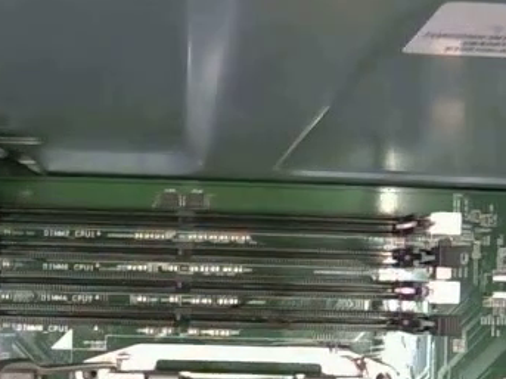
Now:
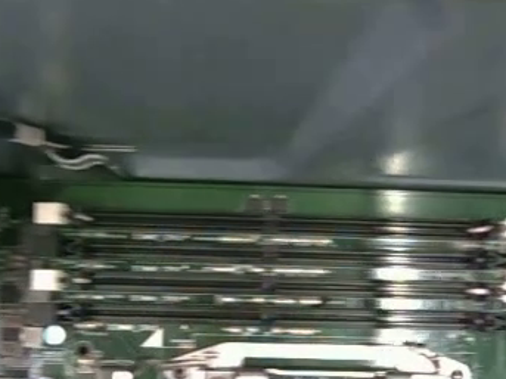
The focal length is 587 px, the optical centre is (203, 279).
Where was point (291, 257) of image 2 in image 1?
[207, 254]
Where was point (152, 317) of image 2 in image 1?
[63, 318]
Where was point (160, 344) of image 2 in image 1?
[70, 346]
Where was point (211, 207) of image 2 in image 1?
[124, 202]
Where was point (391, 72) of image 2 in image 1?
[232, 49]
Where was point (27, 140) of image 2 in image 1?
out of view
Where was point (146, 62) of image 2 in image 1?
out of view
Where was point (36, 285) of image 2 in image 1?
out of view
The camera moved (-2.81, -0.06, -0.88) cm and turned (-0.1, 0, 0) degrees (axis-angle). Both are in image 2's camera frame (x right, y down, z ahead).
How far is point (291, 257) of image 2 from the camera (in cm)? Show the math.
Match in image 1: (207, 254)
Lens distortion: small
With the camera's turn undone = (207, 254) rotated by (0.1, 0, 0) degrees = (207, 253)
Parallax in x = 207 - 291 = -84 px
Pixels from centre = 207 - 203 = 4 px
Depth = (focal length · move right - pixels from centre · move ahead) / parallax = (587 · (-2.81) - 4 · (-0.88)) / (-84) = (-1649.47 - (-3.52)) / (-84) = -1645.95 / (-84) = 19.6 cm
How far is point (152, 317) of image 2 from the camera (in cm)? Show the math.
Match in image 1: (63, 318)
Lens distortion: small
With the camera's turn undone = (63, 318) rotated by (0.1, 0, 0) degrees = (63, 317)
Parallax in x = 63 - 152 = -89 px
Pixels from centre = 63 - 203 = -140 px
Depth = (focal length · move right - pixels from centre · move ahead) / parallax = (587 · (-2.81) - (-140) · (-0.88)) / (-89) = (-1649.47 - 123.2) / (-89) = -1772.67 / (-89) = 19.9 cm
